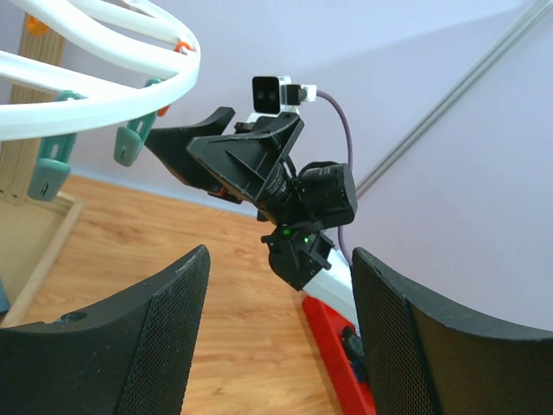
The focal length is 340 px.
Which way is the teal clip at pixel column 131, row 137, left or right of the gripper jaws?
left
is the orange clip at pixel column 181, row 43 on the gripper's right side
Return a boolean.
false
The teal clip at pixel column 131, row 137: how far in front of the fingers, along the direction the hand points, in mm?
89 mm
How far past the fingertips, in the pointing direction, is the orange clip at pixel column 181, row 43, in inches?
6.5 in
